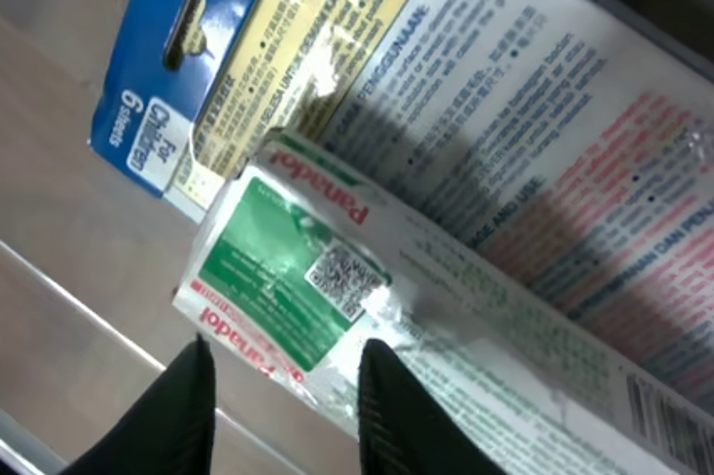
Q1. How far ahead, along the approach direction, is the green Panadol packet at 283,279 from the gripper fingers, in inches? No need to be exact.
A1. The forward distance from the fingertips along the gripper's pointing direction to the green Panadol packet at 283,279 is 1 inch.

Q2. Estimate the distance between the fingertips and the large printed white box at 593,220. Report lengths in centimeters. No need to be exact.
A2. The separation between the fingertips and the large printed white box at 593,220 measures 7 centimeters.

